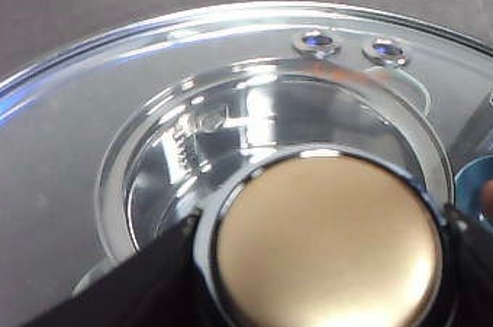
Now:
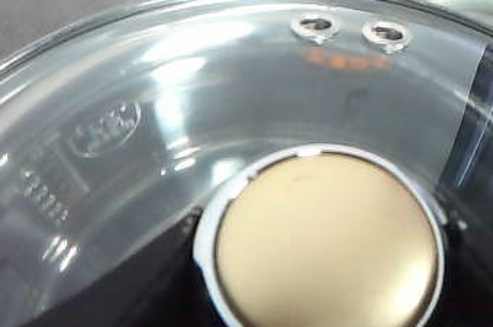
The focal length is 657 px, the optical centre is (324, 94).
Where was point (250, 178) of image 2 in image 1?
moved
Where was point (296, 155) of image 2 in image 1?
moved
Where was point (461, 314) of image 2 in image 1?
on the gripper
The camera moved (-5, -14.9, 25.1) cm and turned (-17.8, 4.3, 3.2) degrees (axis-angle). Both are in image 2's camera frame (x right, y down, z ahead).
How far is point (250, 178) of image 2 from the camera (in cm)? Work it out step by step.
Same point in image 1: it moved, so can't triangulate
Depth by eye ≈ 11.1 cm
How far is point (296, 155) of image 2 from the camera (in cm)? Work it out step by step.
Same point in image 1: it moved, so can't triangulate
Depth by eye ≈ 11.3 cm
